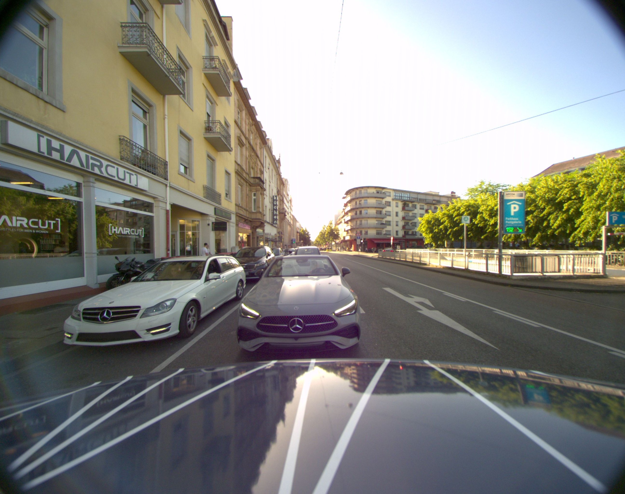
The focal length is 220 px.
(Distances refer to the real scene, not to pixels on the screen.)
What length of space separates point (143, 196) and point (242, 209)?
40.6 ft

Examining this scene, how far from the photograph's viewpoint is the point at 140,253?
10.5m

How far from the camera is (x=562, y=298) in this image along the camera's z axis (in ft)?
23.3

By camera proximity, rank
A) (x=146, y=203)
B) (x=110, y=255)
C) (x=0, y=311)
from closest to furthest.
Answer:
(x=0, y=311) → (x=146, y=203) → (x=110, y=255)

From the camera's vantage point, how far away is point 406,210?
218ft

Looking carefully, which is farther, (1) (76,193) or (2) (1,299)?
(1) (76,193)

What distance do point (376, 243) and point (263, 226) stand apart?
142 feet

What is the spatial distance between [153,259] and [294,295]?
29.6 feet

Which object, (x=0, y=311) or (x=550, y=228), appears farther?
(x=550, y=228)

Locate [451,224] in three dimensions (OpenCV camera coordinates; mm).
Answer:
(18366, -3357, 29236)

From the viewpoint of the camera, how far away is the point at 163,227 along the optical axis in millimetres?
9960

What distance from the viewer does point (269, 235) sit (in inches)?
1225

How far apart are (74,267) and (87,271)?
1.01ft

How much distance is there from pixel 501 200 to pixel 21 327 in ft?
53.6

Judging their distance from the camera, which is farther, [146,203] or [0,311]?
[146,203]

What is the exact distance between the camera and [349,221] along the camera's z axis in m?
69.3

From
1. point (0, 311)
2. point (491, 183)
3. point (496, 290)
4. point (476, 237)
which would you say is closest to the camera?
point (0, 311)

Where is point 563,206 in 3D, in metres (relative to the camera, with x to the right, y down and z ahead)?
(18.94, -3.28, 16.63)

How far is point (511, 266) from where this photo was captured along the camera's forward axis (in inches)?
374

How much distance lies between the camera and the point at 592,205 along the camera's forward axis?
48.3 ft

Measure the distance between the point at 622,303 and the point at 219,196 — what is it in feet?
62.2

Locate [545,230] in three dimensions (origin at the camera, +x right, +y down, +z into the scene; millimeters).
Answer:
(19917, -1607, 18901)

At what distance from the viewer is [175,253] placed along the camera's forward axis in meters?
13.4
